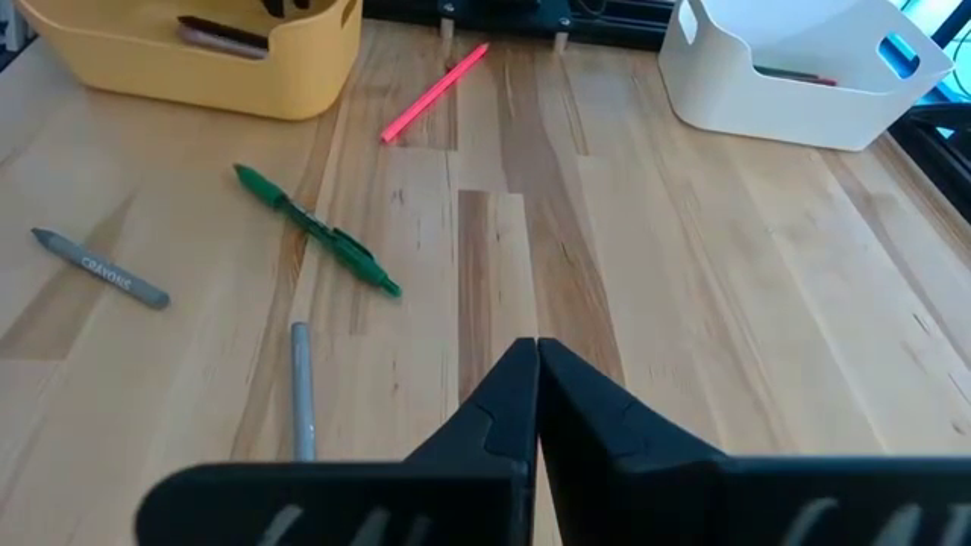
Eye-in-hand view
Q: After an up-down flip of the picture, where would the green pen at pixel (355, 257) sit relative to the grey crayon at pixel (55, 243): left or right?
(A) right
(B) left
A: (A) right
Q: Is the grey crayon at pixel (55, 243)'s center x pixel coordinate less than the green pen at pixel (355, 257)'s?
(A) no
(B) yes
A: (B) yes
